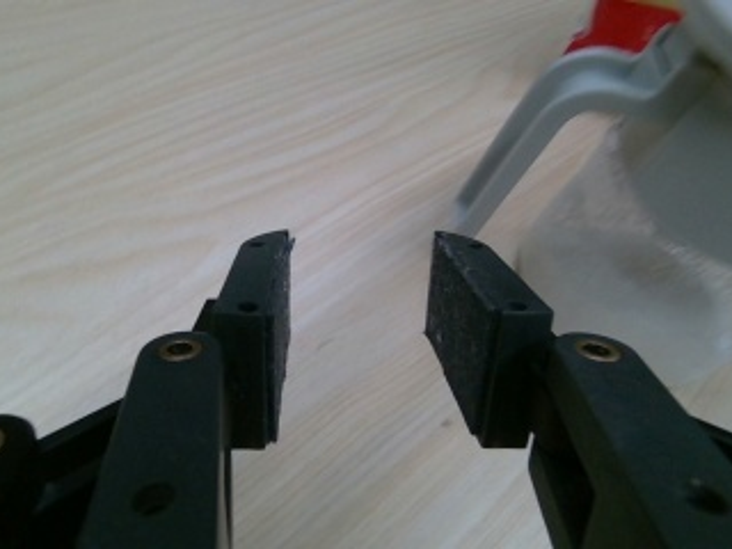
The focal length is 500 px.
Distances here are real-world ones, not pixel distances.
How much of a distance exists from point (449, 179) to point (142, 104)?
0.148m

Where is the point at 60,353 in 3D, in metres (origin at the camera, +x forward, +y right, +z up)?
(0.148, -0.096, -0.025)

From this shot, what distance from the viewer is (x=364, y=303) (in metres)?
0.187

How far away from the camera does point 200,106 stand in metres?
0.231

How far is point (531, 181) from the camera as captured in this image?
25.5cm

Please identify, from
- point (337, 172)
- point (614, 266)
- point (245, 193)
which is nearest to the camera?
point (614, 266)

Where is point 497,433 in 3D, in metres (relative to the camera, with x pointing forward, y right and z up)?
(0.087, 0.022, -0.027)

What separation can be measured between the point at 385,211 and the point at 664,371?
0.121 m

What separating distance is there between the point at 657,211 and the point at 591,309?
0.151 feet

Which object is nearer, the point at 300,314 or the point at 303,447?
the point at 303,447

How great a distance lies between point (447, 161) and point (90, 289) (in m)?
0.170

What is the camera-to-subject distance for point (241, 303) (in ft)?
0.265

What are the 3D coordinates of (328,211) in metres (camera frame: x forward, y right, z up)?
(0.210, -0.016, 0.027)

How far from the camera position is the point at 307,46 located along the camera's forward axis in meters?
0.281

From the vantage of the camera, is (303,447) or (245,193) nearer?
(303,447)

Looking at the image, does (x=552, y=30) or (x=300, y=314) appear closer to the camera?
(x=300, y=314)

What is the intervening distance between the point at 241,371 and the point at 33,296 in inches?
4.67

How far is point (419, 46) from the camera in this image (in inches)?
12.17

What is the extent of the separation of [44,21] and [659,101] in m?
0.276

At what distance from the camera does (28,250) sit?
0.543ft

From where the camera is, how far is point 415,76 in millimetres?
288

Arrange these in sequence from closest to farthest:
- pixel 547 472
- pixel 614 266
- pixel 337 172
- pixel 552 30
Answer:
pixel 547 472
pixel 614 266
pixel 337 172
pixel 552 30

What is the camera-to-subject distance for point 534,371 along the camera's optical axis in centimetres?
8.3
